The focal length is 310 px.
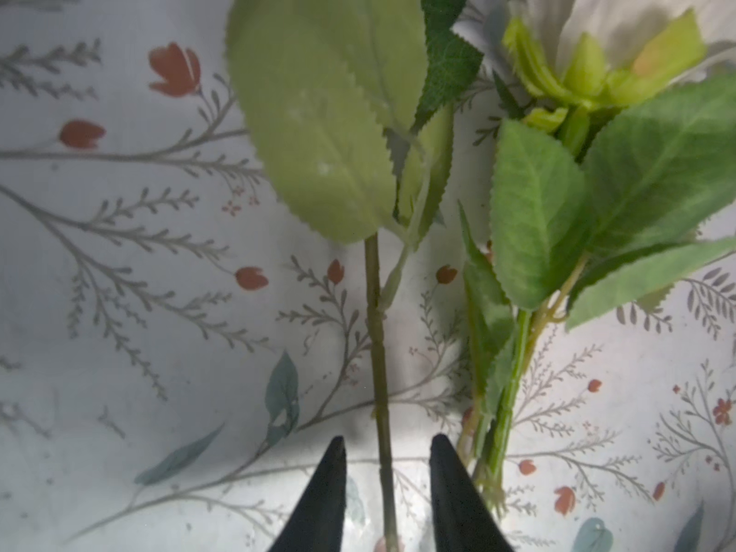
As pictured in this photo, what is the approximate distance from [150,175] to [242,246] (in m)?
0.033

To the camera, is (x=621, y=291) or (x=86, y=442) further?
(x=86, y=442)

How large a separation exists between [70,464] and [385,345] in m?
0.100

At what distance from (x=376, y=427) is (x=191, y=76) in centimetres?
12.6

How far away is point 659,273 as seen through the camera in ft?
0.232

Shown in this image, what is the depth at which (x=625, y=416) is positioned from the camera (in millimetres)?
132

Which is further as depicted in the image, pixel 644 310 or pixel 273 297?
pixel 644 310

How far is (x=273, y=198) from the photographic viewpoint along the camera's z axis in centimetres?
10.7

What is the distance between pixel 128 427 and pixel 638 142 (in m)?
0.172

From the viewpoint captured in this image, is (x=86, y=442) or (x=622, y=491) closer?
(x=86, y=442)

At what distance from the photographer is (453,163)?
11.7cm

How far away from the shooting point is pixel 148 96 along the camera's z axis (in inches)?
3.96

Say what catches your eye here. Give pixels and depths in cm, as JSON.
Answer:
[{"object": "white bloom", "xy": [638, 29], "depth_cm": 7.4}]

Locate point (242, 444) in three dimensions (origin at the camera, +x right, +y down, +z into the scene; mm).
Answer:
(-41, 52, 106)

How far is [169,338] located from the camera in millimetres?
102

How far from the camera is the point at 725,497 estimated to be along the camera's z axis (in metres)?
0.142

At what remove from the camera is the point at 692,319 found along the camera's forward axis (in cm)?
13.8

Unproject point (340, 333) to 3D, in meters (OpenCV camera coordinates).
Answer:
(-0.009, 0.019, 0.111)
